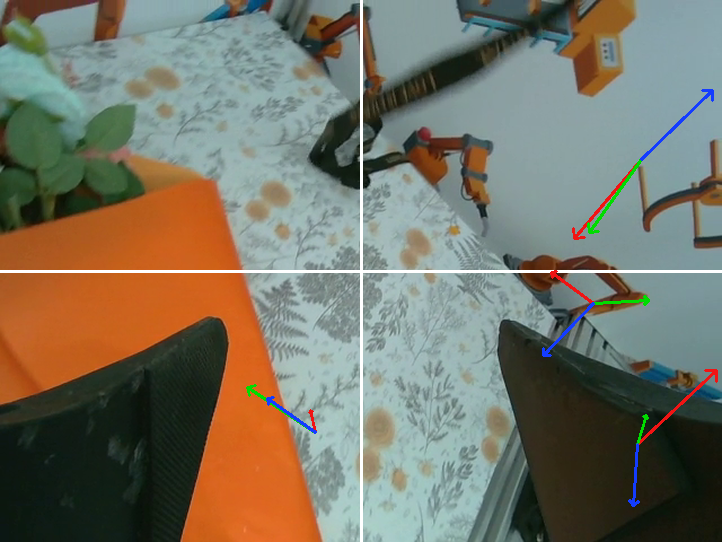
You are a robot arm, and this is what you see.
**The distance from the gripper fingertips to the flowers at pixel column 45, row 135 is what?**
Measured at the fingertips, my distance to the flowers at pixel column 45, row 135 is 13.5 inches.

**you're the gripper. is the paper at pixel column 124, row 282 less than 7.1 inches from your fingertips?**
no

